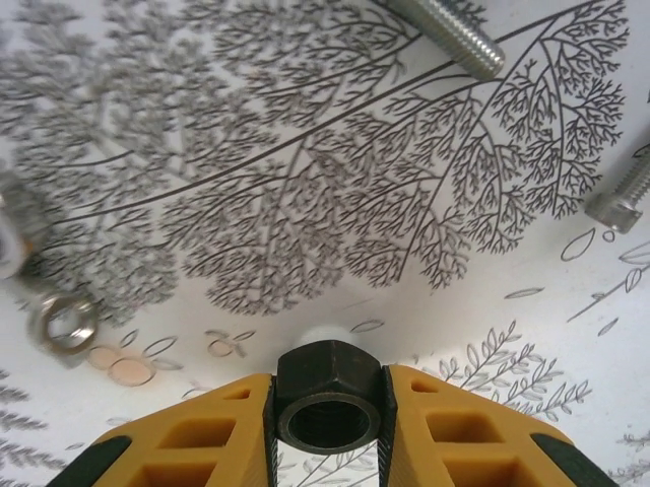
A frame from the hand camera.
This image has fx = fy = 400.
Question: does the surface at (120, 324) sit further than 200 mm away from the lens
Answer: No.

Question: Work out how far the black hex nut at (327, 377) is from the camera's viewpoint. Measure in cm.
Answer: 8.4

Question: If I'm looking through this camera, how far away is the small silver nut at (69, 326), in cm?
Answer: 8.9

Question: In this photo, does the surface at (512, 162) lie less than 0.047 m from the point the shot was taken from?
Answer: No.

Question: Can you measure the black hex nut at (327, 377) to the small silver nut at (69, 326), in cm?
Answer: 5.9

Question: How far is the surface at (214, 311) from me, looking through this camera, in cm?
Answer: 9.1

